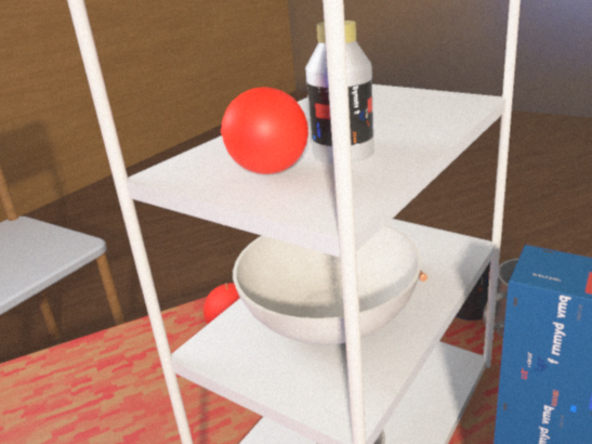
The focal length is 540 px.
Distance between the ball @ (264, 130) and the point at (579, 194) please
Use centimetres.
254.1 cm.
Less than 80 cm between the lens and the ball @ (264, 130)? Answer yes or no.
Yes.
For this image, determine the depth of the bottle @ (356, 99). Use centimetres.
41.0 cm.
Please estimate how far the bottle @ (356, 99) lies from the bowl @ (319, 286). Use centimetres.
25.0 cm.
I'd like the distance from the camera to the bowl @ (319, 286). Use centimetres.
59.6 cm.
